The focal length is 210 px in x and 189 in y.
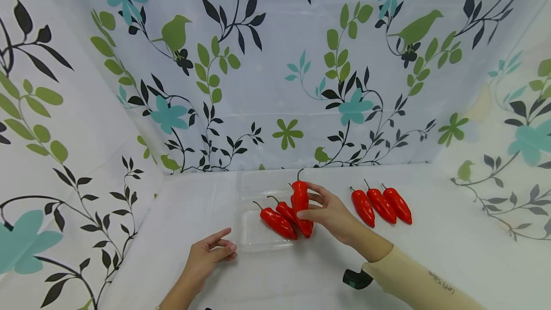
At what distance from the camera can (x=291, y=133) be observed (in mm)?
684

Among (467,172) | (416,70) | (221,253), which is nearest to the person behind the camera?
(221,253)

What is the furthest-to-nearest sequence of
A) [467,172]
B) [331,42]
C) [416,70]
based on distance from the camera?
[467,172] > [416,70] > [331,42]

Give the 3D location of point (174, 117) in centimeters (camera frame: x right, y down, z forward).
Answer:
(-31.4, -12.3, 62.2)

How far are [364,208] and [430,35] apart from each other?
20.30 inches

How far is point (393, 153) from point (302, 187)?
1.587 ft

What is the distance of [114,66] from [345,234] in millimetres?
686

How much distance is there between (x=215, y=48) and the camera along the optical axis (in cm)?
50.7

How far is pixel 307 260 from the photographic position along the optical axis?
507 millimetres

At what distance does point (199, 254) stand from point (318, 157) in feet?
1.62

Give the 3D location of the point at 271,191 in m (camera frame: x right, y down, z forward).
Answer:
(-0.026, 0.140, 0.716)

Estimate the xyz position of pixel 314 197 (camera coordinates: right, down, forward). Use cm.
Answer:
(8.2, 11.0, 48.5)

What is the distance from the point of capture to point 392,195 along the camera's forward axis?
0.63 metres

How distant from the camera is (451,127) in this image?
70.0 centimetres

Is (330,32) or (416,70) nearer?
(330,32)

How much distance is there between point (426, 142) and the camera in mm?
739

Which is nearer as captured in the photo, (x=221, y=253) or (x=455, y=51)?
(x=221, y=253)

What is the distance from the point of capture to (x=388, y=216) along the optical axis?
0.58 metres

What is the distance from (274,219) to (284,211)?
0.04 metres

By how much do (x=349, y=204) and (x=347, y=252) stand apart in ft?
0.51

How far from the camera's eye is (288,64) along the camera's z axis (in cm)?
53.4

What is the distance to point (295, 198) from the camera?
0.45m

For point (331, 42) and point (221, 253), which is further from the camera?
point (331, 42)
